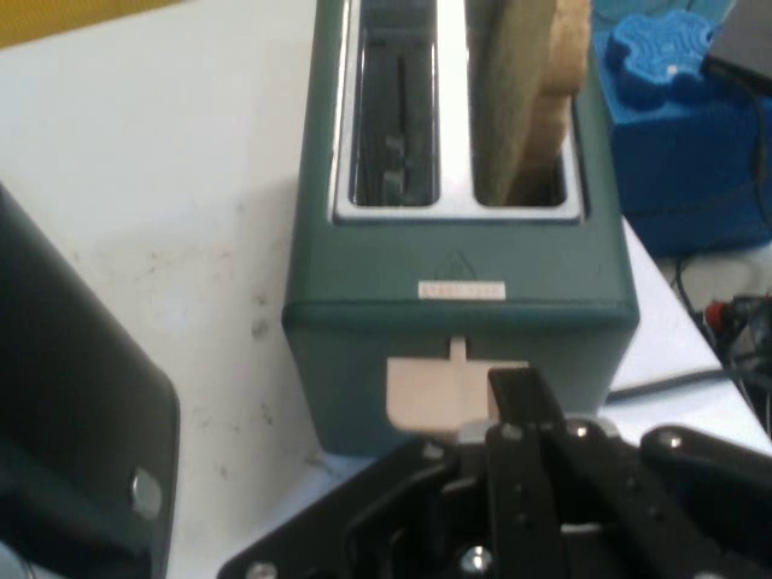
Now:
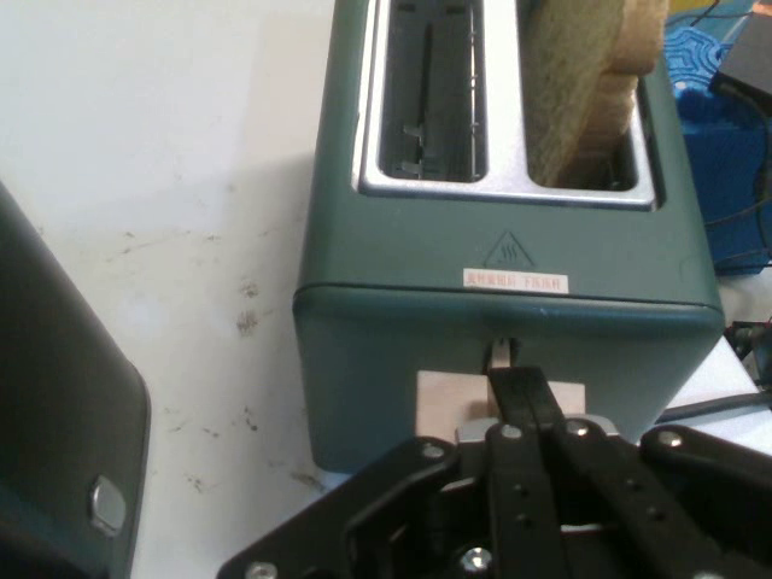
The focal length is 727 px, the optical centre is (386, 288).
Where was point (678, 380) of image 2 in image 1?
[610, 364]
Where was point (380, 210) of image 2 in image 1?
[350, 236]
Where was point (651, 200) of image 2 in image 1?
[579, 214]
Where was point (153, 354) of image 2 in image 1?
[179, 361]
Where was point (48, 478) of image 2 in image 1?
[94, 472]
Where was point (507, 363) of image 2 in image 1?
[462, 358]
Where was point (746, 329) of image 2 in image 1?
[744, 304]
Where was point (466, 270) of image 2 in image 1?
[420, 284]
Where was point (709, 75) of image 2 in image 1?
[700, 57]
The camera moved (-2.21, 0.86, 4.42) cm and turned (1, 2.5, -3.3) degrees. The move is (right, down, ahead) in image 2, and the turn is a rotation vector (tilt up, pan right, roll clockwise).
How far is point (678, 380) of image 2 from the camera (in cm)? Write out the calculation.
Same point in image 1: (610, 364)
Lens distortion: small
With the camera's turn undone = (610, 364) rotated by (-1, -2.5, 3.3) degrees = (571, 388)
Shift in x = 571 - 678 = -107 px
Pixels from centre = 571 - 386 = 185 px
Depth = (focal length * move right - pixels from centre * move ahead) / shift = (727 * (-2.21) - 185 * 4.42) / (-107) = (-1606.67 - 817.7) / (-107) = -2424.37 / (-107) = 22.7 cm
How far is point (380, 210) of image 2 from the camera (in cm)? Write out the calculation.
Same point in image 1: (350, 236)
Lens distortion: small
With the camera's turn undone = (350, 236) rotated by (-1, -2.5, 3.3) degrees = (321, 246)
Shift in x = 321 - 380 = -59 px
Pixels from centre = 321 - 386 = -65 px
Depth = (focal length * move right - pixels from centre * move ahead) / shift = (727 * (-2.21) - (-65) * 4.42) / (-59) = (-1606.67 - (-287.3)) / (-59) = -1319.37 / (-59) = 22.4 cm
